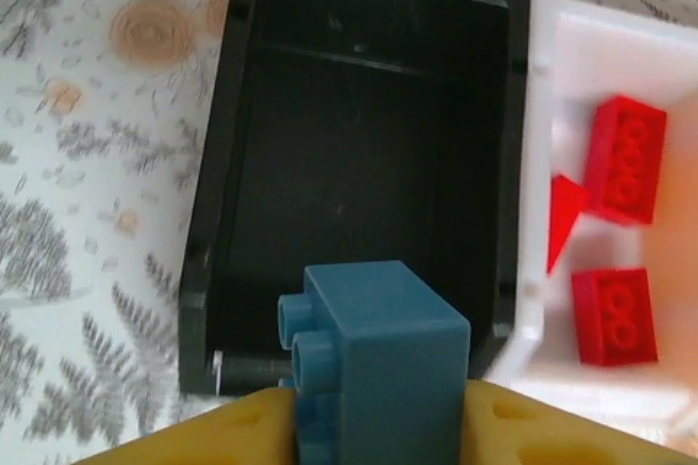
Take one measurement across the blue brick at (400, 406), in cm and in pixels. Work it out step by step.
True span ≈ 2.5 cm
Opposite edges: (295, 406), (462, 406)
Span in pixels = 462 − 295 = 167 px
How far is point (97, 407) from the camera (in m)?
0.248
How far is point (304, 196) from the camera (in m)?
0.277
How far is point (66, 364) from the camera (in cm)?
24.8
